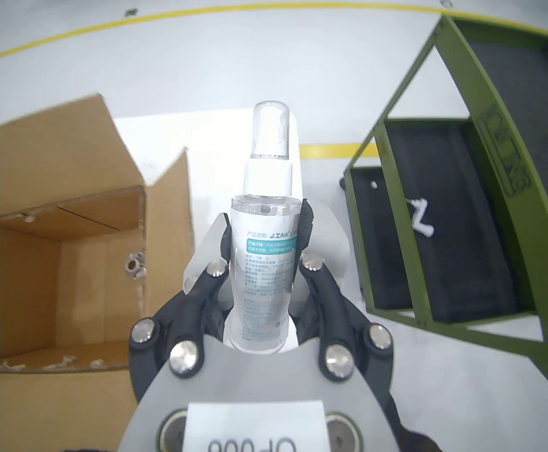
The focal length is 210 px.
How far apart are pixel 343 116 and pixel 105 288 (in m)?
1.40

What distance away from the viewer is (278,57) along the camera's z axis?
140.3 centimetres

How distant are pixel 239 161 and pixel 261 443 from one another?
1.582ft

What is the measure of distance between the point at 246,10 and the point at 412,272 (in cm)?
218.5

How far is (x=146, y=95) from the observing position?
1354 mm

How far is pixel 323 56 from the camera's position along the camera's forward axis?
4.577ft

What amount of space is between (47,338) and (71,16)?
2.94 meters

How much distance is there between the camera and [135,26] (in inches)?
62.15

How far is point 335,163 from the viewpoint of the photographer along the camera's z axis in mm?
1151

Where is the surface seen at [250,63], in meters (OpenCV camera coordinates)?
(-0.097, -1.091, 1.399)

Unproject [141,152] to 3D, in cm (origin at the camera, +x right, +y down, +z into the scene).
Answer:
(-30.6, -16.5, 50.6)

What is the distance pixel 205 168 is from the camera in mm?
483

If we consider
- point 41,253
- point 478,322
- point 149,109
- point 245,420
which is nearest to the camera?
point 245,420

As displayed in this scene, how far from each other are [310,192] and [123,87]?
148.7 centimetres

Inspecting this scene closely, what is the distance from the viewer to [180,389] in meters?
0.05

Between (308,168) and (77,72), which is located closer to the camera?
(308,168)

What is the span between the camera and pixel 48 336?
37.1 cm

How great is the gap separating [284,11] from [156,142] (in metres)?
1.87

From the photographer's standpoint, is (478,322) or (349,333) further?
(478,322)

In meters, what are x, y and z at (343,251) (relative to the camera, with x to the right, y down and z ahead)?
(0.038, 0.016, 0.098)

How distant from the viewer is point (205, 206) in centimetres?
45.7

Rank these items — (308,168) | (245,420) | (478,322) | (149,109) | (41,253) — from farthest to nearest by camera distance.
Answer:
(149,109)
(308,168)
(478,322)
(41,253)
(245,420)

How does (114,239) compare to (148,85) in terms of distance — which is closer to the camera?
(114,239)
